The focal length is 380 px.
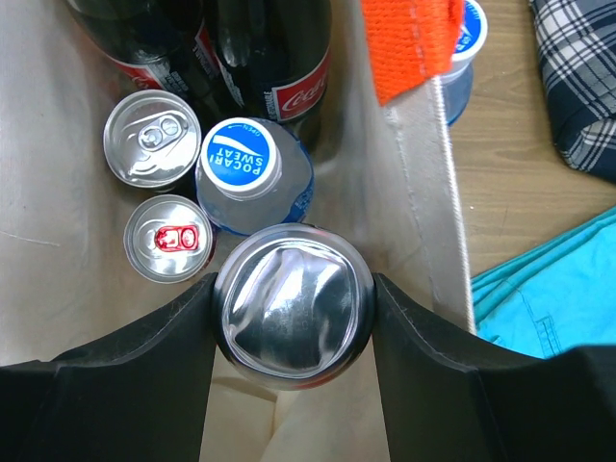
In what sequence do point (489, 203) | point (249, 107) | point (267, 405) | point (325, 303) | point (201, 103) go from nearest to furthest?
1. point (325, 303)
2. point (249, 107)
3. point (201, 103)
4. point (267, 405)
5. point (489, 203)

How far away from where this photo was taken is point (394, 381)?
10.0cm

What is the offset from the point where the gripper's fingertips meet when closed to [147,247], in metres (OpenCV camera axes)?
(-0.089, -0.011, 0.071)

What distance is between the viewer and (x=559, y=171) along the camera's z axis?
14.15 inches

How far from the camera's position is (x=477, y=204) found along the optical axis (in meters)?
0.357

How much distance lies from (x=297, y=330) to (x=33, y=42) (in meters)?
0.169

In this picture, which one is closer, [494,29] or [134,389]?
[134,389]

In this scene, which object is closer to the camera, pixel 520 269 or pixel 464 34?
pixel 464 34

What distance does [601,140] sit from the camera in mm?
332

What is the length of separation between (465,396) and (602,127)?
0.378 m

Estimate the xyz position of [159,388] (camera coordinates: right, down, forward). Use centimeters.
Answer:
(-3.3, 3.4, 8.2)

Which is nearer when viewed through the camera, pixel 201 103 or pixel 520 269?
pixel 201 103

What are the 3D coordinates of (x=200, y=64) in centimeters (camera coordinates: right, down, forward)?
(-6.0, -9.3, 20.6)

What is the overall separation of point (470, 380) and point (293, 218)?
0.159m

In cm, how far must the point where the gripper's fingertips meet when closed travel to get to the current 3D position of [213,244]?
9.9

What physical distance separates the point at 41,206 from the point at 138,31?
0.309 feet

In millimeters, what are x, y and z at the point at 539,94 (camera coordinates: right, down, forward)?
(221, -134, 362)

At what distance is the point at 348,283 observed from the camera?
0.397ft

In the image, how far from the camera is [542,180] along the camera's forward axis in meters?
0.359

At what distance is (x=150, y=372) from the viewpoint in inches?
3.05

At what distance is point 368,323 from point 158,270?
0.144 metres

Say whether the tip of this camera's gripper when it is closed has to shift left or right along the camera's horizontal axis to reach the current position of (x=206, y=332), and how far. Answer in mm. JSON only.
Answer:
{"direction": "left", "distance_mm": 26}

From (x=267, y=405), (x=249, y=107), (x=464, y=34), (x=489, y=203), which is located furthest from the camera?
(x=489, y=203)

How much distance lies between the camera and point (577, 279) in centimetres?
32.5

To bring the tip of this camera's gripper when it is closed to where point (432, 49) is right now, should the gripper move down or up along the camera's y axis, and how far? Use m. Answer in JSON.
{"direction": "up", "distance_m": 0.068}

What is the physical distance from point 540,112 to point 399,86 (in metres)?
0.326

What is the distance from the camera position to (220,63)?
188mm
